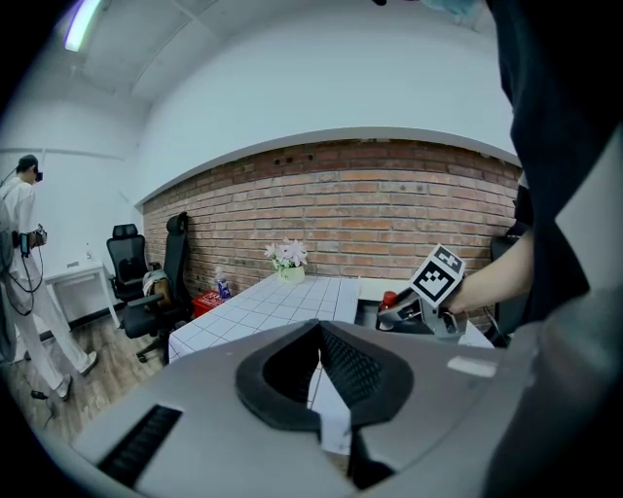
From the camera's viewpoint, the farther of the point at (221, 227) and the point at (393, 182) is the point at (221, 227).
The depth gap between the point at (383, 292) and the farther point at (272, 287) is 223 millimeters.
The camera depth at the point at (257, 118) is 600 millimeters.
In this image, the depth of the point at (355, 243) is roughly 695 millimeters.
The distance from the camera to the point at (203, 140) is 721 millimeters.
